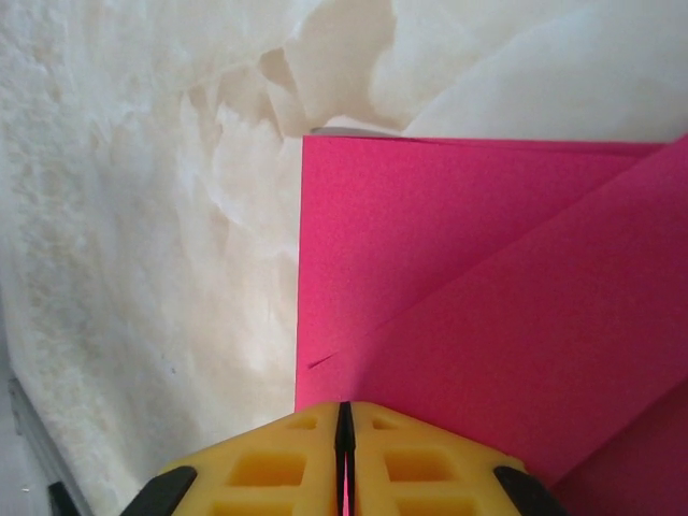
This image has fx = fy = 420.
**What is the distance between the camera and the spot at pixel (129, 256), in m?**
0.180 meters

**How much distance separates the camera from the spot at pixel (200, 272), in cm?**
13.8 centimeters

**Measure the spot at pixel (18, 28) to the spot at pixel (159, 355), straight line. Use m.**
0.228 meters

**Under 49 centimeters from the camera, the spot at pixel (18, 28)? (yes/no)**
yes

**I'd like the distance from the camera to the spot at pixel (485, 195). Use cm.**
6.6 centimeters

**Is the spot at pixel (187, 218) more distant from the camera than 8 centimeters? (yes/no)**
yes

